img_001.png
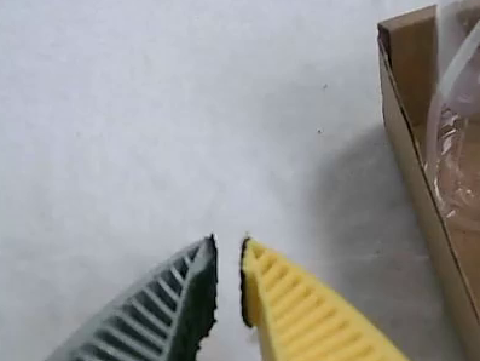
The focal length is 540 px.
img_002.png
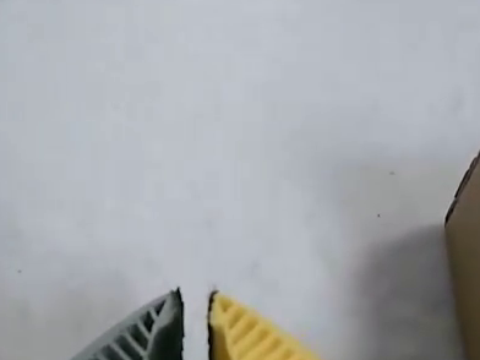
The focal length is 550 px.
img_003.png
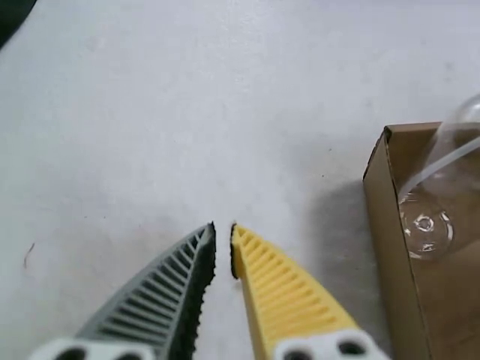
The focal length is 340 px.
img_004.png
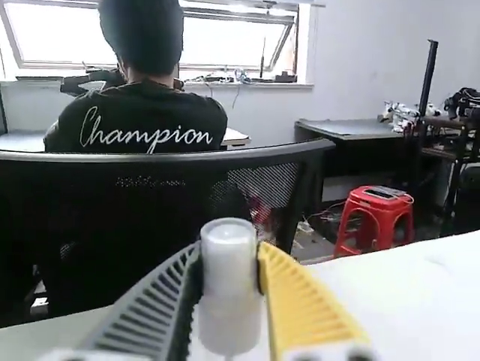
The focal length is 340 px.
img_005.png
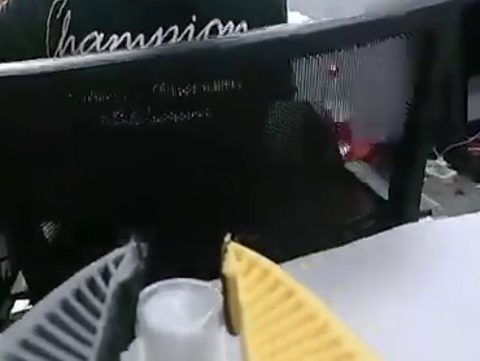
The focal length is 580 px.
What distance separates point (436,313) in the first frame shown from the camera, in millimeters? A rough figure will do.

It's about 168 mm away.

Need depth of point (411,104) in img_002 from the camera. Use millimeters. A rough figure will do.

About 246 mm.

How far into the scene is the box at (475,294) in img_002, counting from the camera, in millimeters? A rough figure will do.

The depth is 173 mm.

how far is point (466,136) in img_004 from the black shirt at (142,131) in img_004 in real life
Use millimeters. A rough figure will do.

Around 1660 mm.

